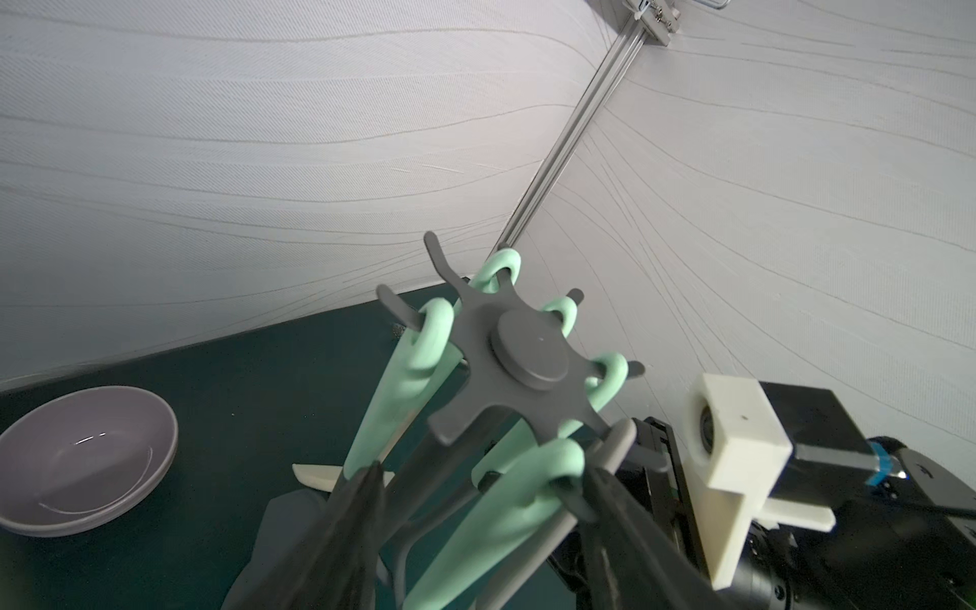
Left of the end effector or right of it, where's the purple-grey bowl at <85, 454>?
Left.

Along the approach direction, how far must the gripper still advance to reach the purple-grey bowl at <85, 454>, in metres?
0.158 metres.

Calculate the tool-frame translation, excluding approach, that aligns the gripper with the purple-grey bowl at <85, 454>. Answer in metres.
Left: 0.369 metres; down: 0.179 metres.

